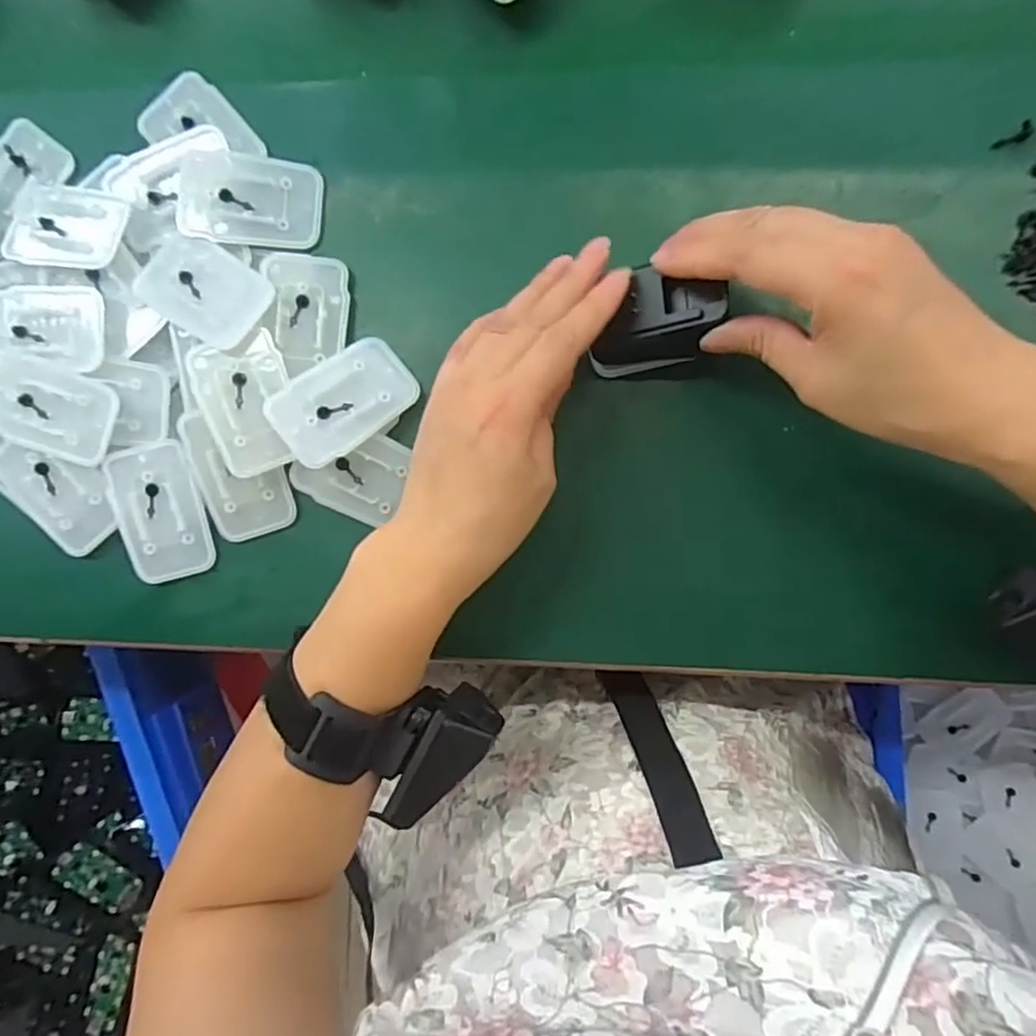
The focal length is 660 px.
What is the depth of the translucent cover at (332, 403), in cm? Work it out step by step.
Edge pixels: (282, 441), (401, 360)
Actual size ≈ 7.1 cm
Apparent size = √((401 - 282)² + (441 - 360)²) = 144 px
Depth = focal length · actual size / apparent size = 660 · 7.1 / 144 = 32.5 cm
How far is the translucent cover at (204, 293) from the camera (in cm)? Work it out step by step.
Edge pixels: (153, 255), (256, 325)
Actual size ≈ 6.2 cm
Apparent size = √((256 - 153)² + (325 - 255)²) = 125 px
Depth = focal length · actual size / apparent size = 660 · 6.2 / 125 = 32.7 cm
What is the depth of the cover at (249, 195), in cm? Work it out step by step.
Edge pixels: (177, 189), (324, 206)
Actual size ≈ 7.4 cm
Apparent size = √((324 - 177)² + (206 - 189)²) = 148 px
Depth = focal length · actual size / apparent size = 660 · 7.4 / 148 = 33.0 cm
